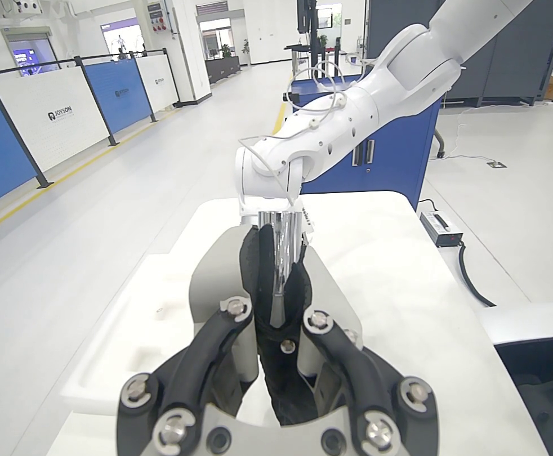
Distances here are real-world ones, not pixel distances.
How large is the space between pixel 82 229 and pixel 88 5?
570.6cm

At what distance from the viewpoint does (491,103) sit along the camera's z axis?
4.047 m

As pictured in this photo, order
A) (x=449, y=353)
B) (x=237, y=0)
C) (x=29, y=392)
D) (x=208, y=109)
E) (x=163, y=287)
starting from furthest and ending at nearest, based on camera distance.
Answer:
(x=237, y=0) > (x=208, y=109) > (x=29, y=392) > (x=163, y=287) > (x=449, y=353)

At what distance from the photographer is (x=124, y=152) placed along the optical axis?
12.309 feet

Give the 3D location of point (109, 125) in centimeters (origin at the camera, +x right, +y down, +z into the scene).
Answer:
(-249.7, -154.0, 407.9)

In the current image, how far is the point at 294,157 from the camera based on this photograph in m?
0.396

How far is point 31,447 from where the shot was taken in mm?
807

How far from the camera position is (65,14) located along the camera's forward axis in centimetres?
509.4

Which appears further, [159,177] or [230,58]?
[230,58]

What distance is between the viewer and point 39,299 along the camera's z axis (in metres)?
1.454

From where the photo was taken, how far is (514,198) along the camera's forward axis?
1.861 m

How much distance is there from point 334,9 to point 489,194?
5.696 meters

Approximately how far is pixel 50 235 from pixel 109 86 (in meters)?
3.001

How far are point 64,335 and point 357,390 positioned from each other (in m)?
1.630

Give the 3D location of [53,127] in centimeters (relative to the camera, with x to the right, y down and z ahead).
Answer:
(-266.0, -120.6, 318.0)

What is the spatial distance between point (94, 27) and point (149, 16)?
53.73 inches

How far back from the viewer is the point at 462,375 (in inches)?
13.01

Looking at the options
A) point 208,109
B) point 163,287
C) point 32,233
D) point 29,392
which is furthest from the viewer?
point 208,109

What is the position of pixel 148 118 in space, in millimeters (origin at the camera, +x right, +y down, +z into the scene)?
(-2515, -2149, 5407)

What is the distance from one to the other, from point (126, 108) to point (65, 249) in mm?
3397

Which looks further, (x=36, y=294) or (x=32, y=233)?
(x=32, y=233)

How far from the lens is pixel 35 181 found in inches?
120.97

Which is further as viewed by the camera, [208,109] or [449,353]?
[208,109]
